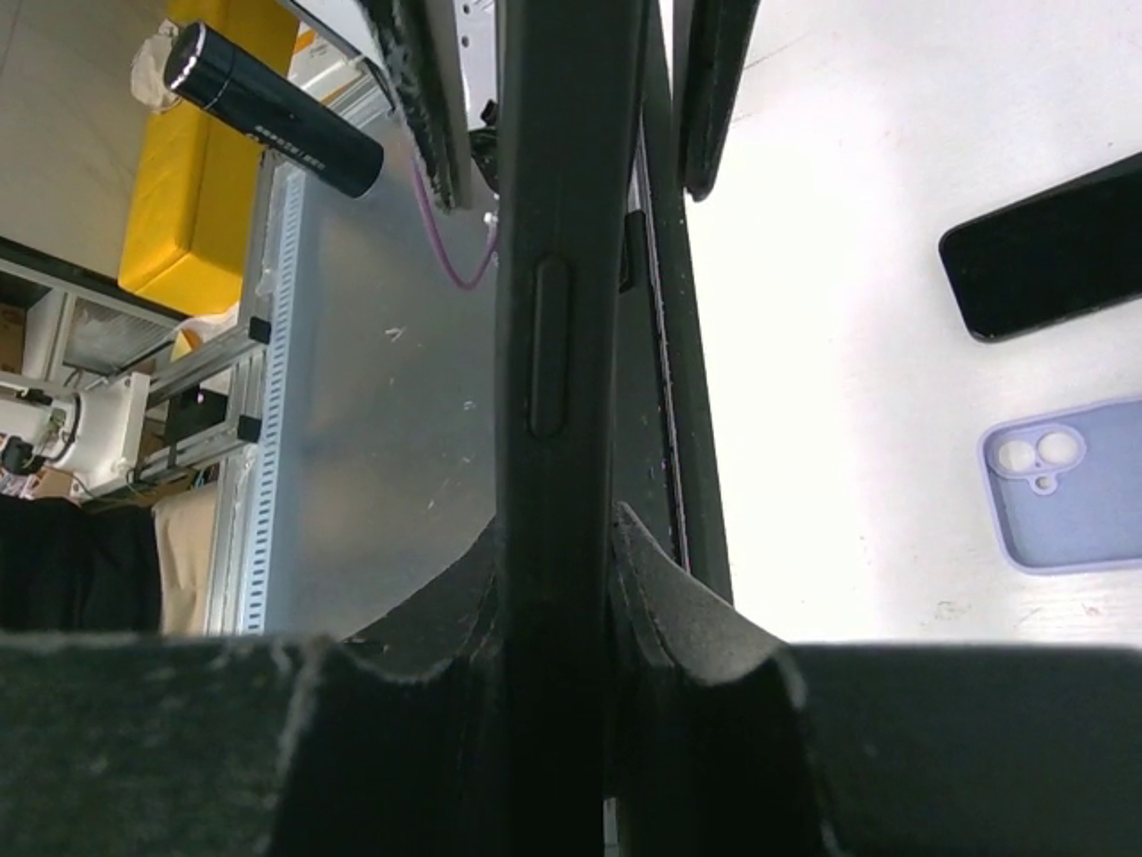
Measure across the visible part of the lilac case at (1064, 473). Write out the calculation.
Actual size ≈ 7.5 cm
Endpoints: (1059, 413), (1074, 569)
Size in pixels = sqrt((1074 - 1059)^2 + (569 - 413)^2) = 157 px
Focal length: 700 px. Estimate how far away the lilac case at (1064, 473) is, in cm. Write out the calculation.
Distance from the camera = focal length * actual size / size in pixels = 700 * 7.5 / 157 = 33.4 cm
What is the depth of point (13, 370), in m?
2.126
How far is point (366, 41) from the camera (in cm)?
44.0
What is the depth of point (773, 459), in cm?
41.6
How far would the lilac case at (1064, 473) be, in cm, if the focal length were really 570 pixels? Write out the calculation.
Distance from the camera = focal length * actual size / size in pixels = 570 * 7.5 / 157 = 27.2 cm
